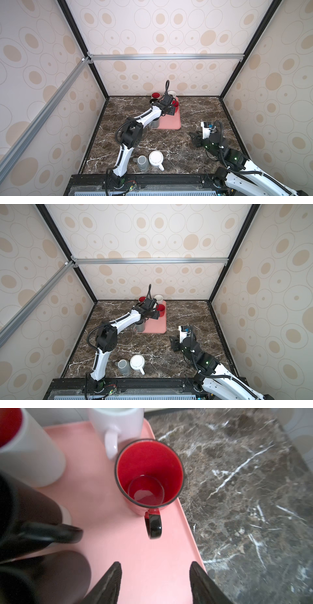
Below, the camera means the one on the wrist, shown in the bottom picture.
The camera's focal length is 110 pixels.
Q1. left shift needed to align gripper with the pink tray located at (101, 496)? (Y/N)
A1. Y.

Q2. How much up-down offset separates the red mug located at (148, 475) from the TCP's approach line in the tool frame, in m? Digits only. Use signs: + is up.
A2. +0.040

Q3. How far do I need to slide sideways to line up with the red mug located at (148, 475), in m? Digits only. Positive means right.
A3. -0.010

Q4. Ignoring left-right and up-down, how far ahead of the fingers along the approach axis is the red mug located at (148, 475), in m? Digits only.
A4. 0.156

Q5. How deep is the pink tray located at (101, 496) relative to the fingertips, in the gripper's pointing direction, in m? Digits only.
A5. 0.129

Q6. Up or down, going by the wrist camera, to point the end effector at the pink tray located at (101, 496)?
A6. up

